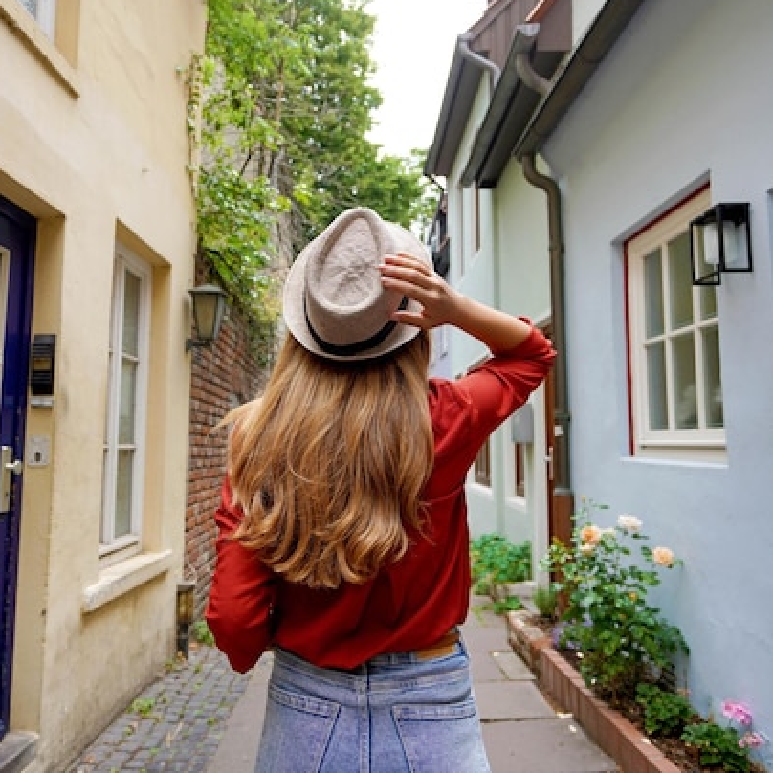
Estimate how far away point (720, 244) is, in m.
2.549
